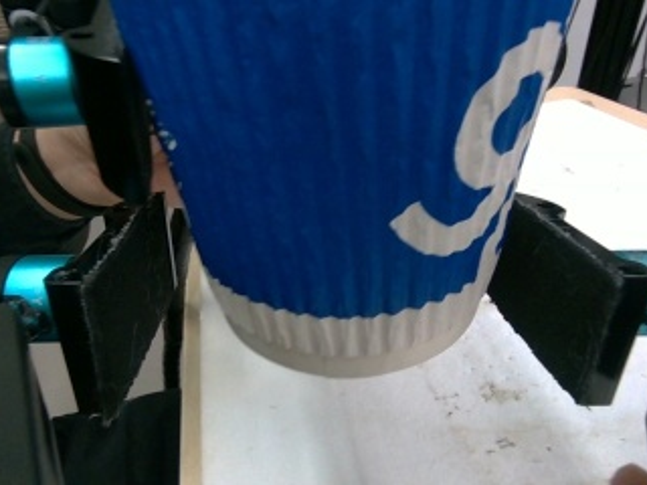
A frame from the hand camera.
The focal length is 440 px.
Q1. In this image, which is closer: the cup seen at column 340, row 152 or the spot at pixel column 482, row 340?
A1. the cup seen at column 340, row 152

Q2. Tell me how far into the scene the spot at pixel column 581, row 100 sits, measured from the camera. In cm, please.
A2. approx. 62.1 centimeters

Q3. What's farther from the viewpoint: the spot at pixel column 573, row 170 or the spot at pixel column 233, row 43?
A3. the spot at pixel column 573, row 170

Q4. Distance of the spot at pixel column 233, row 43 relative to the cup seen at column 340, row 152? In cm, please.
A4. approx. 2.1 centimeters

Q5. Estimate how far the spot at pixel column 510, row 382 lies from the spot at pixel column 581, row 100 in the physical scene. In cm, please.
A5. approx. 51.0 centimeters

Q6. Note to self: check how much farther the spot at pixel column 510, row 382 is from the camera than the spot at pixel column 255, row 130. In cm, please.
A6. approx. 20.0 centimeters

